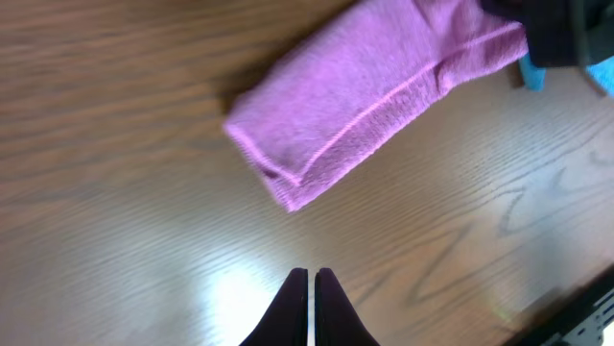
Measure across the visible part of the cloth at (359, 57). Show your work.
Real size ≈ 10.6 cm
Edges: (334, 20), (405, 125)
Size in the image = √((405 − 334)² + (125 − 20)²) = 127 px
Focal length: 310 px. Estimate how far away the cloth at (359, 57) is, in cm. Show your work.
Distance = focal length × real size ÷ size in the image = 310 × 10.6 ÷ 127 = 25.9 cm
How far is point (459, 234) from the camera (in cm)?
33.6
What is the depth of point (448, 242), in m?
0.332
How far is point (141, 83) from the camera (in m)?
0.205
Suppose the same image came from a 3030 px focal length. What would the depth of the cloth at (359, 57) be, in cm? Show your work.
Distance = focal length × real size ÷ size in the image = 3030 × 10.6 ÷ 127 = 252.9 cm
